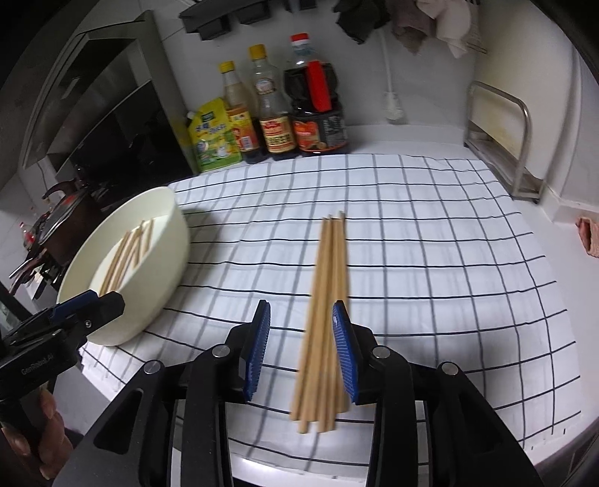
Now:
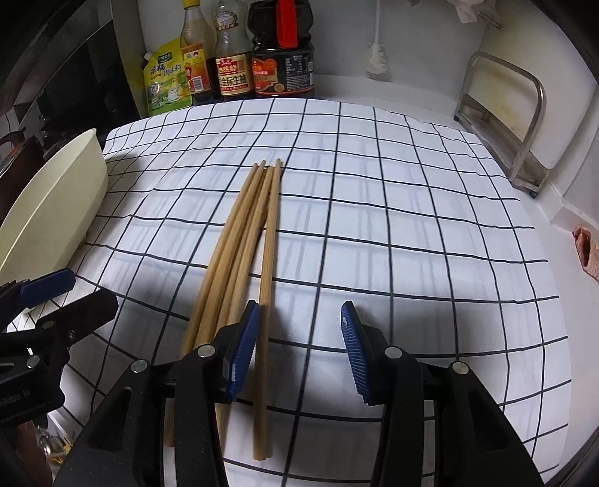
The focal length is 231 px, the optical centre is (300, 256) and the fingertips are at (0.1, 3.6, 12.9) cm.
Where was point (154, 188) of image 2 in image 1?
[240, 239]
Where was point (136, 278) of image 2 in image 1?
[249, 309]
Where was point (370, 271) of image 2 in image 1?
[416, 286]
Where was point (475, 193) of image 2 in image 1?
[483, 215]
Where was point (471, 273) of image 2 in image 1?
[483, 276]
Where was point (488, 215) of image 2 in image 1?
[495, 231]
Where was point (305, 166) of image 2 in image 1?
[360, 216]
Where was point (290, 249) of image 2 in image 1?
[363, 278]
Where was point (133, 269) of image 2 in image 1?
[244, 302]
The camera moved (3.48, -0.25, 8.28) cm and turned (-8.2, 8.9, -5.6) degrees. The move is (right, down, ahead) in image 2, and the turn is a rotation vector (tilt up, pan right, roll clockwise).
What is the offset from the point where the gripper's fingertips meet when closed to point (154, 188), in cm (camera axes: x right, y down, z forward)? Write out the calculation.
Match in image 1: (240, 239)
Lens distortion: too large to triangulate
Estimated depth ~ 20.9 cm
Right of the camera ~ -16.1 cm
Down from the camera ~ -7.4 cm
Offset = (right, down, depth) - fingertips = (-16.1, -7.4, 20.9) - (0.1, 3.6, 12.9) = (-16.2, -11.0, 8.0) cm
Would closing now pinch that exact spot? no
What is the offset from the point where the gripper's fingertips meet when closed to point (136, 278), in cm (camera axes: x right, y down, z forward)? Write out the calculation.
Match in image 1: (249, 309)
Lens distortion: too large to triangulate
Estimated depth ~ 14.8 cm
Right of the camera ~ -13.0 cm
Down from the camera ~ 1.8 cm
Offset = (right, down, depth) - fingertips = (-13.0, 1.8, 14.8) - (0.1, 3.6, 12.9) = (-13.1, -1.8, 1.9) cm
Would closing now pinch that exact spot? no
